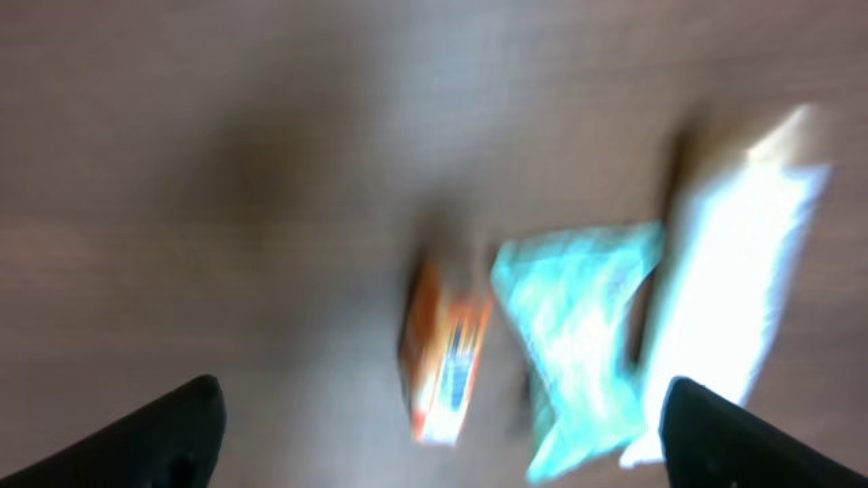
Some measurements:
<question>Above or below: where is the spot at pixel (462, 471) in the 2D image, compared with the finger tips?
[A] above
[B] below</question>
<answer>[B]</answer>
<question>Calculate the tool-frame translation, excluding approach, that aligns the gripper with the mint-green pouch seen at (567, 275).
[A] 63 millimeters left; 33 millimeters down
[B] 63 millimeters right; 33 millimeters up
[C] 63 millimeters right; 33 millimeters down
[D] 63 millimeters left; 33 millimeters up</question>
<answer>[C]</answer>
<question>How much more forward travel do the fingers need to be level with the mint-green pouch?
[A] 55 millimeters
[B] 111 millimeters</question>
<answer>[B]</answer>
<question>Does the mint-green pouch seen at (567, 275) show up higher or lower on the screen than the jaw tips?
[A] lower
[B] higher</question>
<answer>[B]</answer>
